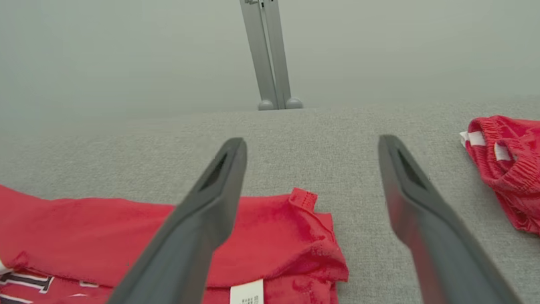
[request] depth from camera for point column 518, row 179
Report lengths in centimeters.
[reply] 22.8 cm
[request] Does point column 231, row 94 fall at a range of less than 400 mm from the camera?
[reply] no
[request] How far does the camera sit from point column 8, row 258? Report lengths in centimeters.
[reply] 29.2 cm
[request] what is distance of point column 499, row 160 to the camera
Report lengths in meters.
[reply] 0.283 m
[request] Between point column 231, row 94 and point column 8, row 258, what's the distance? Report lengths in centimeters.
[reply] 58.1 cm
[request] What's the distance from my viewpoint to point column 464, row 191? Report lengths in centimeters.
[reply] 29.0 cm
